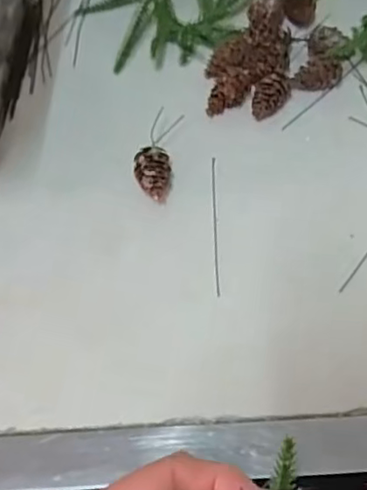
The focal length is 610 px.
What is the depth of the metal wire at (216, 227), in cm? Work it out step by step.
Edges: (212, 157), (217, 297)
True size ~ 8.6 cm
Size in the image = sqrt((217 - 212)**2 + (297 - 157)**2) = 140 px
Depth = focal length * true size / size in the image = 610 * 8.6 / 140 = 37.5 cm
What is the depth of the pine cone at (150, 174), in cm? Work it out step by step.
Edges: (154, 145), (154, 200)
True size ~ 3.5 cm
Size in the image = 200 - 145 = 55 px
Depth = focal length * true size / size in the image = 610 * 3.5 / 55 = 38.8 cm
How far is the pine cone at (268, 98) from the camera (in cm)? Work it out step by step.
Edges: (271, 72), (271, 116)
True size ~ 3.0 cm
Size in the image = 116 - 72 = 44 px
Depth = focal length * true size / size in the image = 610 * 3.0 / 44 = 41.6 cm
